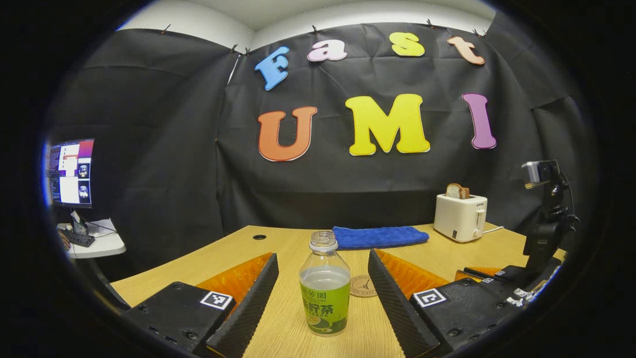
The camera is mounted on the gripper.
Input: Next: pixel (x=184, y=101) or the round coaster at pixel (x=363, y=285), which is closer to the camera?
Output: The round coaster at pixel (x=363, y=285)
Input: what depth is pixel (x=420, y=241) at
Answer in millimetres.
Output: Roughly 455 mm
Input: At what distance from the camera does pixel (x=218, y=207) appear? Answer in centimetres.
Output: Roughly 81 cm
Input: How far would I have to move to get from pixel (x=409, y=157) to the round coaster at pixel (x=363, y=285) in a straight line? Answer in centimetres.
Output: Roughly 54 cm
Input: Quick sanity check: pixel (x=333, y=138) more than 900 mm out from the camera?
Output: No
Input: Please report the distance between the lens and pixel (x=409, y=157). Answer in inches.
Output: Roughly 25 in
